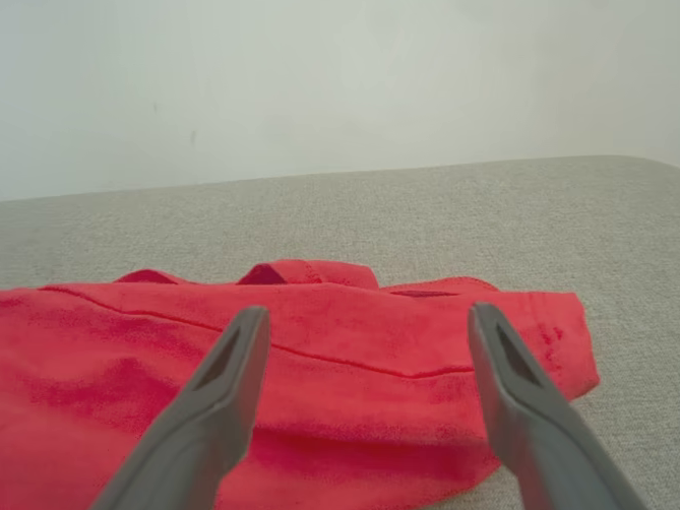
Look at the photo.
Between the surface at x=64, y=149 and the surface at x=409, y=229, what's closest to the camera? Answer in JSON. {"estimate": "surface at x=409, y=229"}
how far is the surface at x=331, y=5 from the surface at x=438, y=244 in real life
[mm] Answer in JSON. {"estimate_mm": 360}
The surface at x=502, y=281 — depth? [mm] Answer in JSON. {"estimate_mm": 264}
How far apart, point to point, are the surface at x=502, y=281 and the surface at x=64, y=149? [mm] Answer in JSON. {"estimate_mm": 550}
